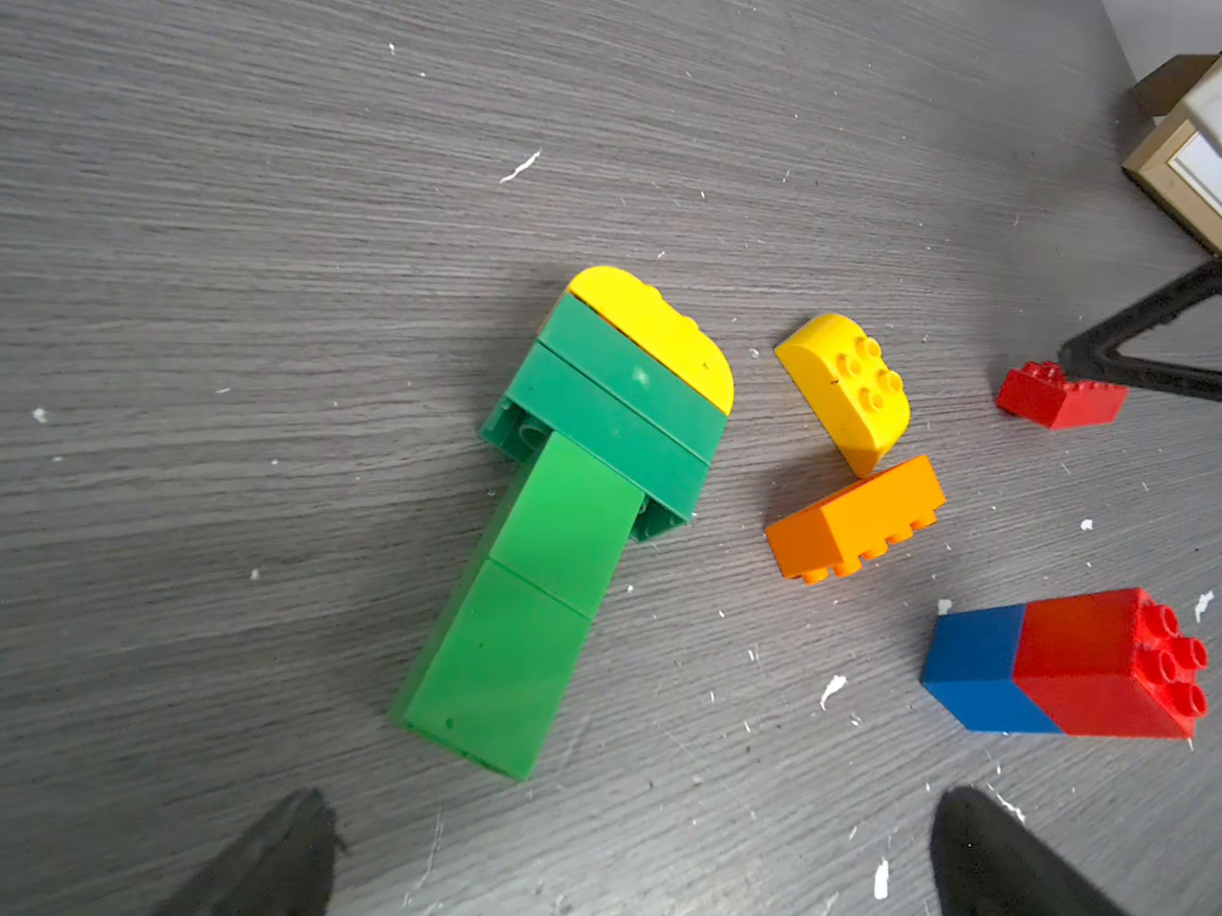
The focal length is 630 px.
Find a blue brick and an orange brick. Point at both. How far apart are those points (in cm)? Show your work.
Blue brick: at (970, 665), depth ≈ 23.7 cm
Orange brick: at (870, 516), depth ≈ 21.7 cm
Gap in the image plane ≈ 7.0 cm
Depth gap = 23.7 - 21.7 = 2.0 cm
Straight-line distance = √(gap in the image plane² + depth gap²) = √(7.0² + 2.0²) = 7.3 cm
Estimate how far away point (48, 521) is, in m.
0.141
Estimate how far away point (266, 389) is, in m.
0.170
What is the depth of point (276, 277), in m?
0.180
